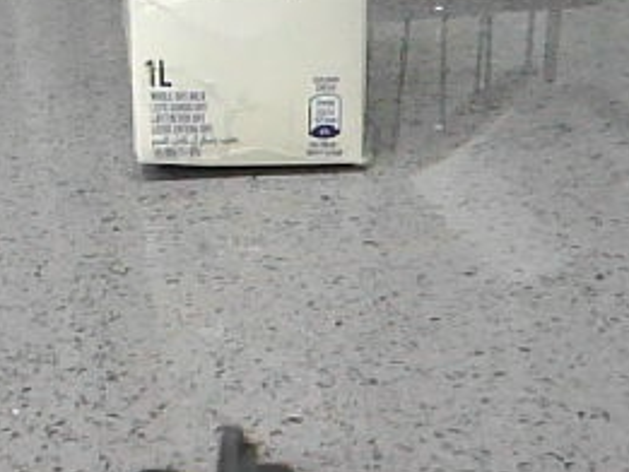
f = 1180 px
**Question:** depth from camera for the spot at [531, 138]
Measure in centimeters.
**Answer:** The picture puts the spot at [531, 138] at a depth of 41.0 cm.

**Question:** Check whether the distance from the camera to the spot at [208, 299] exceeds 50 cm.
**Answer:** no

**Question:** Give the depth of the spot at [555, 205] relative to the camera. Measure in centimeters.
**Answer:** The spot at [555, 205] lies at roughly 35.9 cm from the camera.

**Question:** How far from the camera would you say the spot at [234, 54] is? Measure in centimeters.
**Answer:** From where the picture was taken, the spot at [234, 54] is about 36.6 cm away.

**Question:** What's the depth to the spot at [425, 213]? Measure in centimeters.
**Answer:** The camera sees the spot at [425, 213] at a depth of 35.8 cm.

